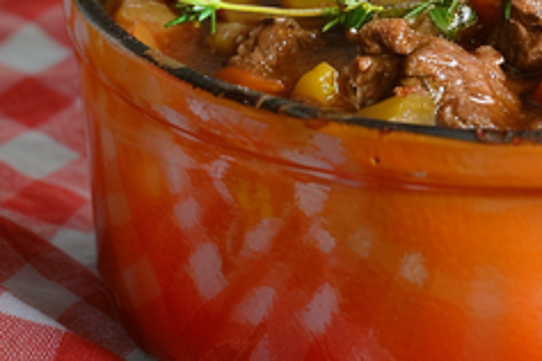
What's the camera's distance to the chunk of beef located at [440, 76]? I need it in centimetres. 43.3 centimetres.
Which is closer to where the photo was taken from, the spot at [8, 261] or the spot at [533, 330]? The spot at [533, 330].
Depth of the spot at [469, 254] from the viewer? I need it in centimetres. 39.9 centimetres.
